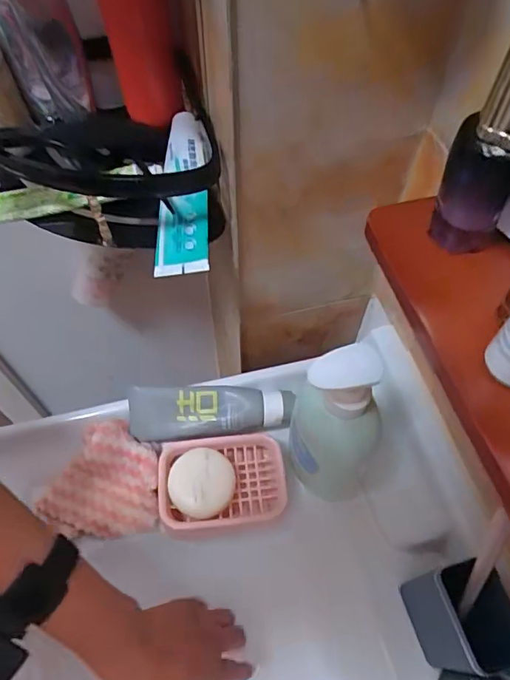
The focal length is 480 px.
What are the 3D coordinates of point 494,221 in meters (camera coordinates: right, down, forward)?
(0.129, -0.064, 0.258)

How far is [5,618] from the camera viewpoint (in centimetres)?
35.1

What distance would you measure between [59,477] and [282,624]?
0.964ft

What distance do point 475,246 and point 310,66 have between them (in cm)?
19.1

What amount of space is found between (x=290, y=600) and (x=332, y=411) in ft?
0.956

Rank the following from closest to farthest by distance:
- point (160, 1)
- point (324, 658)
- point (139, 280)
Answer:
1. point (160, 1)
2. point (324, 658)
3. point (139, 280)

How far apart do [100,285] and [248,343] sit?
0.224 metres

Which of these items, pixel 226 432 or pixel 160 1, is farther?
pixel 226 432

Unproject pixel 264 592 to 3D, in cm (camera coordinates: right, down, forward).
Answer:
(1.1, 28.6, 54.2)

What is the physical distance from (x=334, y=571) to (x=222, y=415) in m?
0.221

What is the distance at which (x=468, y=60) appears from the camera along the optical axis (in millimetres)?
341

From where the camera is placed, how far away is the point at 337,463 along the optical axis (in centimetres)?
41.0

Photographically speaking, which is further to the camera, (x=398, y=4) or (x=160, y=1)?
(x=160, y=1)

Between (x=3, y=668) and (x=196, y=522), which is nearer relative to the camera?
(x=3, y=668)

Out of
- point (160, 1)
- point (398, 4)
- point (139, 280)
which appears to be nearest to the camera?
point (398, 4)

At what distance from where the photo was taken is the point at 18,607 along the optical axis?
0.356 meters

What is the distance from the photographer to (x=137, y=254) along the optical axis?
22.80 inches

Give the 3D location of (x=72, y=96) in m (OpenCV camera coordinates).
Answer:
(-0.163, -0.218, 0.430)

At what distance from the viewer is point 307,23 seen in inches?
11.80

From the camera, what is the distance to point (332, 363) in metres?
0.325

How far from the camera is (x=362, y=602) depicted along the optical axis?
0.524 metres

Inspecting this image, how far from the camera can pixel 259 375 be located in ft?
1.697

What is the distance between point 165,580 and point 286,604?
139 mm
